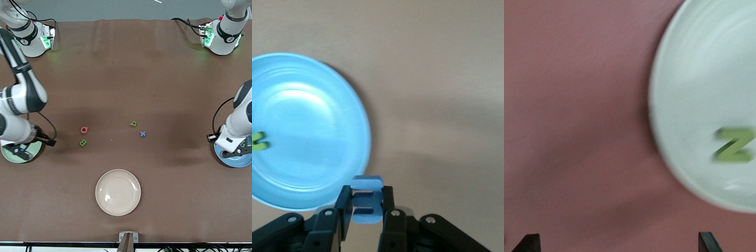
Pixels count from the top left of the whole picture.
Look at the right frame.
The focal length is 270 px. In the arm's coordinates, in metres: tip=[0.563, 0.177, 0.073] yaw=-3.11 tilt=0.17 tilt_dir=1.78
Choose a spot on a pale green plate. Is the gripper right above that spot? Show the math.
Pale green plate: at (740, 56)
Spot straight below the gripper: (621, 182)
Error right in the picture ≈ 0.096 m
Error up in the picture ≈ 0.106 m
Picture right, in the arm's axes = (cos(yaw), sin(yaw)) = (cos(-3.11), sin(-3.11)) = (-1.000, -0.032)
Picture up, in the arm's axes = (-sin(yaw), cos(yaw)) = (0.032, -1.000)
Move = error right * picture right + error up * picture up = 0.096 * (-1.000, -0.032) + 0.106 * (0.032, -1.000) = (-0.093, -0.109) m
New position = tip + move = (0.563, 0.177) + (-0.093, -0.109) = (0.470, 0.068) m
Distance to move = sqrt((-0.093)^2 + (-0.109)^2) = 0.143 m
Lined up (within 0.02 m)? 0.143 >= 0.02, so no
